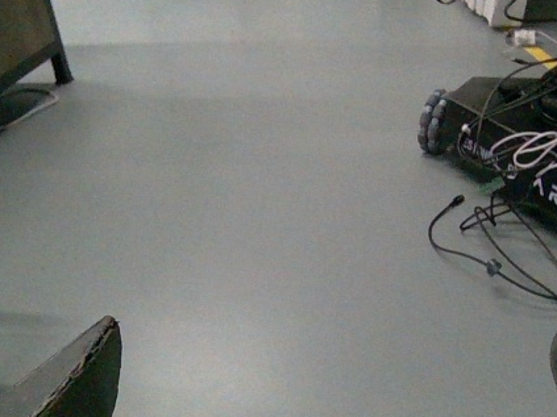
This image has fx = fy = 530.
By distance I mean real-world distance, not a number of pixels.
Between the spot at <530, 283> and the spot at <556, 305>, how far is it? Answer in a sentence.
The spot at <556, 305> and the spot at <530, 283> sit about 5.8 centimeters from each other.
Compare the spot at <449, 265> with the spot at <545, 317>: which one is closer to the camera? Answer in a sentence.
Between the spot at <449, 265> and the spot at <545, 317>, the one more in the foreground is the spot at <545, 317>.
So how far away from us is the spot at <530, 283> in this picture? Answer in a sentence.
The spot at <530, 283> lies at roughly 84.3 centimeters from the camera.
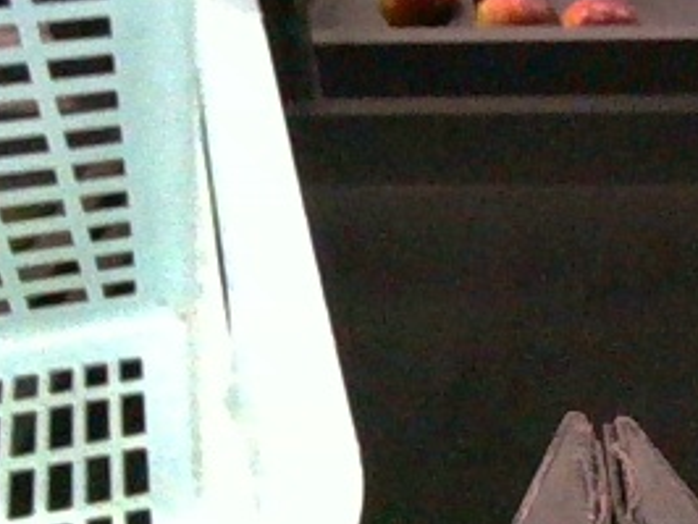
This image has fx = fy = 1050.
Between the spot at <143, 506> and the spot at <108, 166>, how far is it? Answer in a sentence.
The spot at <108, 166> and the spot at <143, 506> sit about 13.4 centimeters from each other.
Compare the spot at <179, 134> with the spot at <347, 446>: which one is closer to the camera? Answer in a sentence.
Between the spot at <179, 134> and the spot at <347, 446>, the one more in the foreground is the spot at <347, 446>.
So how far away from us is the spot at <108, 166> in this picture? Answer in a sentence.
The spot at <108, 166> lies at roughly 43.6 centimeters from the camera.
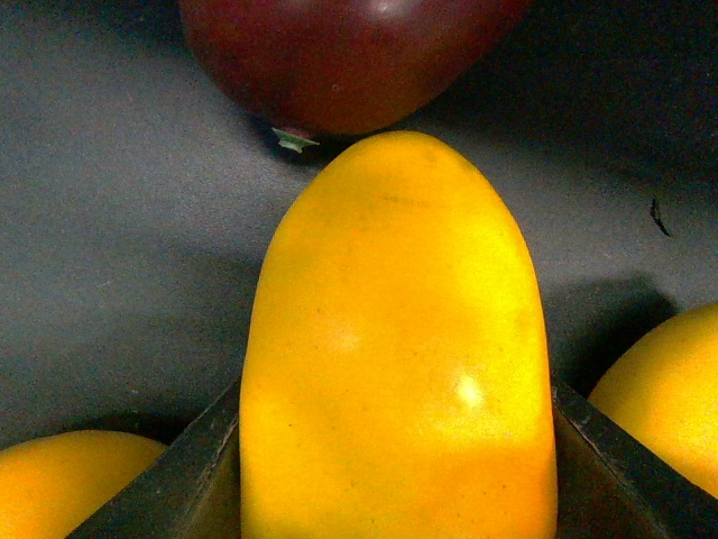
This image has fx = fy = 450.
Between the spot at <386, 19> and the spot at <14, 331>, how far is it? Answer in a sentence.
The spot at <14, 331> and the spot at <386, 19> sit about 11.0 centimeters from each other.
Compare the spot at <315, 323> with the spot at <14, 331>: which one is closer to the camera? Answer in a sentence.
Between the spot at <315, 323> and the spot at <14, 331>, the one more in the foreground is the spot at <315, 323>.
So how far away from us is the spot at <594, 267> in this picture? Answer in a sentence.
The spot at <594, 267> lies at roughly 13.1 centimeters from the camera.
